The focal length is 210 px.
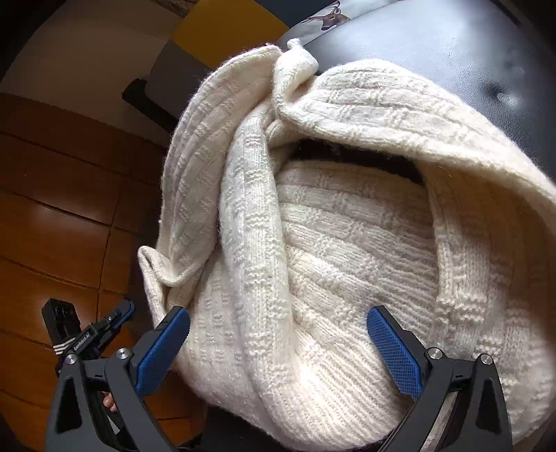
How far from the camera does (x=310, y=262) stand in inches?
6.56

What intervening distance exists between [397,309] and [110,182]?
155.0 centimetres

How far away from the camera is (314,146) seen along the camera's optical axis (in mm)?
190

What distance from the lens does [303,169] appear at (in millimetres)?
190

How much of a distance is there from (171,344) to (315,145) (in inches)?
7.81

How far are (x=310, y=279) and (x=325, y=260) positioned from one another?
0.061ft

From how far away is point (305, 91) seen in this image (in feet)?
0.582

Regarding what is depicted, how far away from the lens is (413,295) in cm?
10.8

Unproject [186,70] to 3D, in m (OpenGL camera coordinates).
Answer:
(-0.418, 0.810, -0.682)

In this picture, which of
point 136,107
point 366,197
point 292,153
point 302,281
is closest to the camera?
point 366,197

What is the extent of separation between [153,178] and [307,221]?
59.56 inches

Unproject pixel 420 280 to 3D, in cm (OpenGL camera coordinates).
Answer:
(8.6, -2.1, -10.6)

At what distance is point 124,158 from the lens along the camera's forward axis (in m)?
1.149

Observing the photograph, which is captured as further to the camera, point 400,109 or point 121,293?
point 121,293

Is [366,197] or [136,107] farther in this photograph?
[136,107]

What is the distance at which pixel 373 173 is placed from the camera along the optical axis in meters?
0.142

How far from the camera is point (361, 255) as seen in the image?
13.9cm
